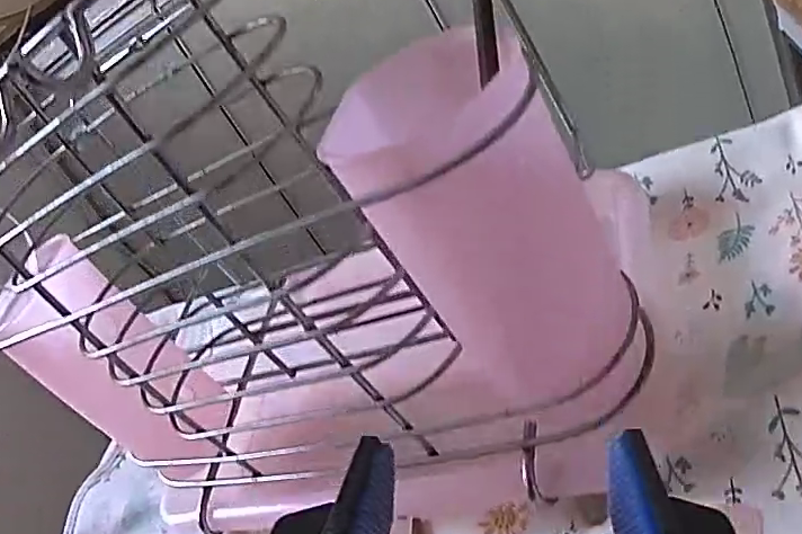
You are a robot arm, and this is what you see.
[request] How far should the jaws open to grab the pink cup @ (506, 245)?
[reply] 5.5 cm
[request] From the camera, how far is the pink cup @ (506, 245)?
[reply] 18.4 cm
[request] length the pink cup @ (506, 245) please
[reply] 11.5 cm
